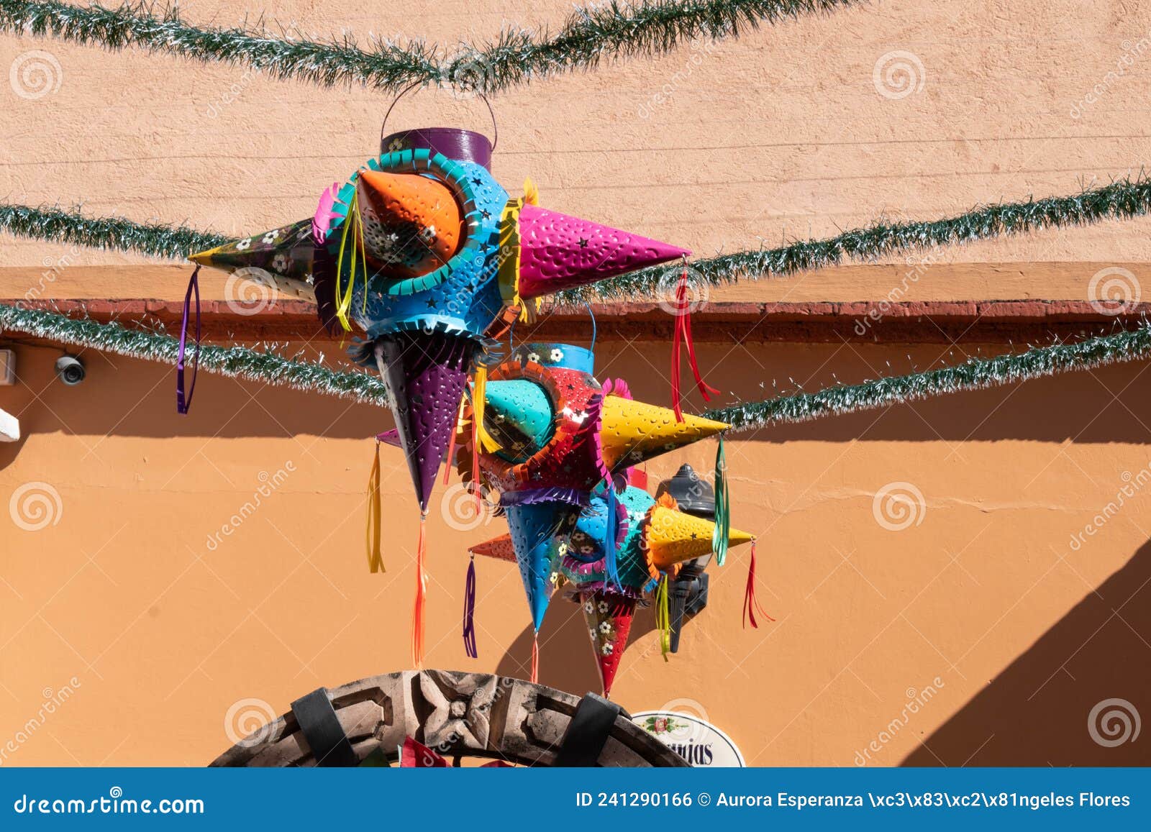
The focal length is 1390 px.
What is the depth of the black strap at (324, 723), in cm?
277.5
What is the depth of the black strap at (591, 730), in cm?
275.0
